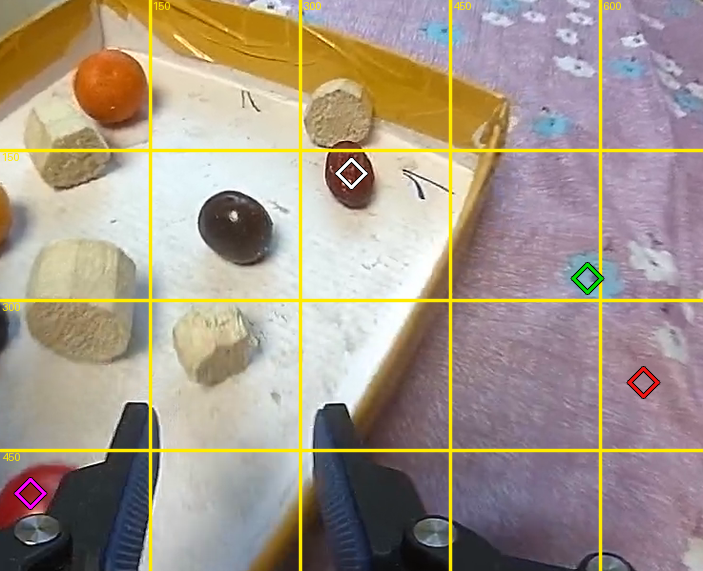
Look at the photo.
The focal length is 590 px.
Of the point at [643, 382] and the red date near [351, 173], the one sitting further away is the red date near [351, 173].
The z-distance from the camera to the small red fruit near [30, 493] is 0.128 m.
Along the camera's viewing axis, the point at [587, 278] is 0.219 m out.
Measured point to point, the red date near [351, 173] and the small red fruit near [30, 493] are 0.161 m apart.
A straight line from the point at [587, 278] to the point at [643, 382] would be 0.047 m long.
